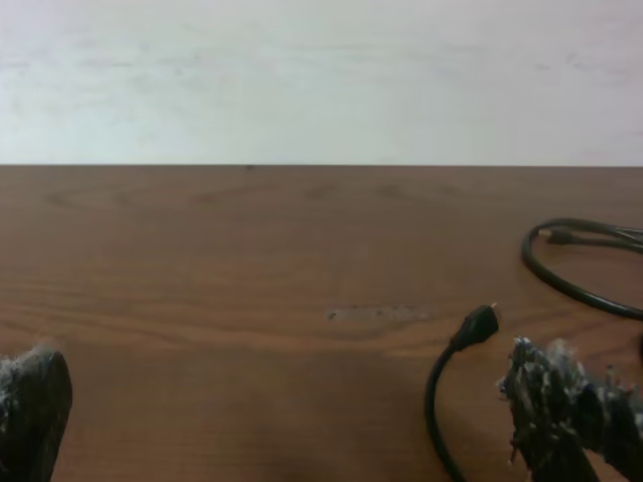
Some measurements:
Query: remaining end effector advance to the plug seen at (480,326)?
Result: 19.7cm
Query: Do we move right or left to line up with the plug seen at (480,326)?
Result: right
